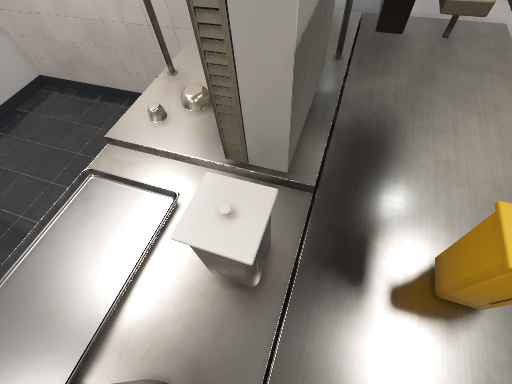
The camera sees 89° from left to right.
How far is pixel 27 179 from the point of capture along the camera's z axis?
2.010 m

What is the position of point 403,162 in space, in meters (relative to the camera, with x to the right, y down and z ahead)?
(0.444, -0.089, 0.780)

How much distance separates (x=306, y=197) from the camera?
77.0 cm

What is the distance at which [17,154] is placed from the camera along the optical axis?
216.9 centimetres

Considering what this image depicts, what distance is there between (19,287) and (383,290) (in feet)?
2.986

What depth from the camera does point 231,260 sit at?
0.476 m

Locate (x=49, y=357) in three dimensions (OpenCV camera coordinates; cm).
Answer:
(-46.4, 37.2, 58.3)

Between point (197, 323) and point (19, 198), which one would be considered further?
point (19, 198)

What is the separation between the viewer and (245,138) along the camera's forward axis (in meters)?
0.717

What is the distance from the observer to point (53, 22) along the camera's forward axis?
79.90 inches

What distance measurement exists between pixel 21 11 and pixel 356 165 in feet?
9.308

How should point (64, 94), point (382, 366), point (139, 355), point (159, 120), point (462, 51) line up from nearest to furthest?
1. point (382, 366)
2. point (139, 355)
3. point (159, 120)
4. point (462, 51)
5. point (64, 94)

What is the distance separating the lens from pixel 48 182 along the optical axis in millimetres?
1980

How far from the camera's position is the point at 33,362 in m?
0.580

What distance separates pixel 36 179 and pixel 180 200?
190.6 centimetres

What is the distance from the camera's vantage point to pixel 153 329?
60.1 centimetres

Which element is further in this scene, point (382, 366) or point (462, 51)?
point (462, 51)

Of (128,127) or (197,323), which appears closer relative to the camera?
(197,323)

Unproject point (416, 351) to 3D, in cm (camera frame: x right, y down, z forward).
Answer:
(32.3, 32.1, 52.1)

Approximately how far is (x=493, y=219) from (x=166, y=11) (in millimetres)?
1963

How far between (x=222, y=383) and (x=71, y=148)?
7.627 ft

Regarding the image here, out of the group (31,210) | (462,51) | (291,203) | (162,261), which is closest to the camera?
(162,261)

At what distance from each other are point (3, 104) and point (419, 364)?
3.483 m
